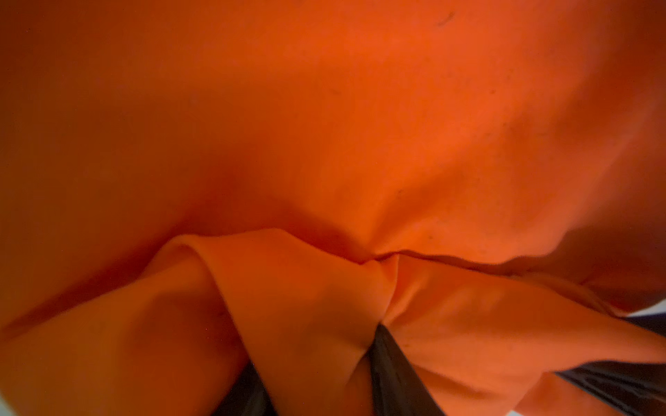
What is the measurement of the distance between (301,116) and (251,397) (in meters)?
0.073

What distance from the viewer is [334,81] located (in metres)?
0.066

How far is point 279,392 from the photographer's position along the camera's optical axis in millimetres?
71

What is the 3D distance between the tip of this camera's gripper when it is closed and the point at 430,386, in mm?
54

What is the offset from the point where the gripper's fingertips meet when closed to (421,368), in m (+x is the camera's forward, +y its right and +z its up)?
(0.011, 0.042, -0.019)

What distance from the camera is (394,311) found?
0.099 meters

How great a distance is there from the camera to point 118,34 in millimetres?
63

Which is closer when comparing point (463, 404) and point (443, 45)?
point (443, 45)

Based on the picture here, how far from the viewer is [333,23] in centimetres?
6.1

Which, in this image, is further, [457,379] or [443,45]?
[457,379]

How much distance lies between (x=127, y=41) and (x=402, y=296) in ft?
0.397

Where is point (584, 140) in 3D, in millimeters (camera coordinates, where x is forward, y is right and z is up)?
(76, 84, 20)

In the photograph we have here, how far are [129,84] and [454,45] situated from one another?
9.3 centimetres

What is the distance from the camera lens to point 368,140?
71mm

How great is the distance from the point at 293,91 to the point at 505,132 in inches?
2.69

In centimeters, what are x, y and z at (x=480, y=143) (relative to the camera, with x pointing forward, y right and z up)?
(7.5, 4.9, 1.9)

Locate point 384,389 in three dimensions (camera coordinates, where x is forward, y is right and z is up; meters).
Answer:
(0.070, 0.016, -0.052)

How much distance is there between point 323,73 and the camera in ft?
0.216

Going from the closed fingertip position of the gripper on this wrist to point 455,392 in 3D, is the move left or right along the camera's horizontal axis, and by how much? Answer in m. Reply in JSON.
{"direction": "right", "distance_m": 0.059}

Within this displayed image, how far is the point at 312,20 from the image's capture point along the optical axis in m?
0.061

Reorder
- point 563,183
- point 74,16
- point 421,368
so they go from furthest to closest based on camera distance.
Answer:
point 421,368, point 563,183, point 74,16

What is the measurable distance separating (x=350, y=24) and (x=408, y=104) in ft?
0.084

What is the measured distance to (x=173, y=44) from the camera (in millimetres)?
64

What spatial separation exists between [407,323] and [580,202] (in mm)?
78

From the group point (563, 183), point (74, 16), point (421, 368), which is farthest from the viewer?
point (421, 368)

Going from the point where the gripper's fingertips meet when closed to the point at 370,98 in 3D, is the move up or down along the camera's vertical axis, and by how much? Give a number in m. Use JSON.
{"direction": "up", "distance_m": 0.080}

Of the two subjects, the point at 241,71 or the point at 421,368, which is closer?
the point at 241,71
